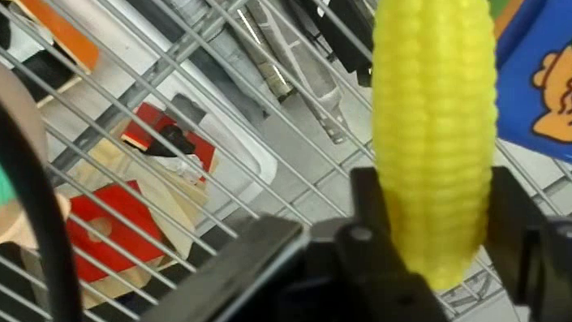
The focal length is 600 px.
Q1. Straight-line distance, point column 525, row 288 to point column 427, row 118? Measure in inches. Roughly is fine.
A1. 2

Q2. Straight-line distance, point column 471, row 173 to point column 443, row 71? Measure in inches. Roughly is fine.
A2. 1

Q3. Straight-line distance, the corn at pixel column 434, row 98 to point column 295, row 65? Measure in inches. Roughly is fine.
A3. 29

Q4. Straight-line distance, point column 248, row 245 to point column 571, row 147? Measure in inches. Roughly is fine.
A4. 8

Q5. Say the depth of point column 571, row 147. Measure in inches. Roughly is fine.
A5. 11

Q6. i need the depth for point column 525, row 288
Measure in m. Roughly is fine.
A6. 0.14

